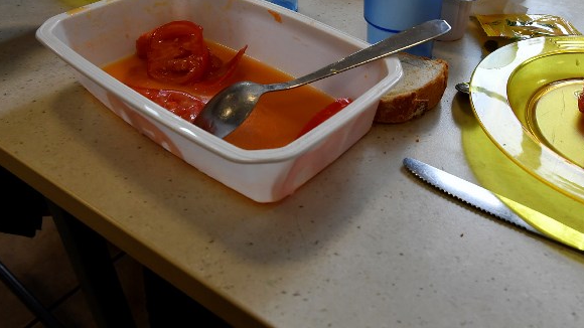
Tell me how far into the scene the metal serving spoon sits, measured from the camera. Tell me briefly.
19 inches from the camera.
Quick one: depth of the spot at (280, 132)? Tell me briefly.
Estimated at 19 inches.
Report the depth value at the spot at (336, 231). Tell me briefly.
About 17 inches from the camera.
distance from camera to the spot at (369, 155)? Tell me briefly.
Somewhere near 19 inches.
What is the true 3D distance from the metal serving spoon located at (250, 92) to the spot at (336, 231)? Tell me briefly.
Straight line: 5 inches.
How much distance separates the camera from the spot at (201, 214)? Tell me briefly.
Roughly 17 inches.
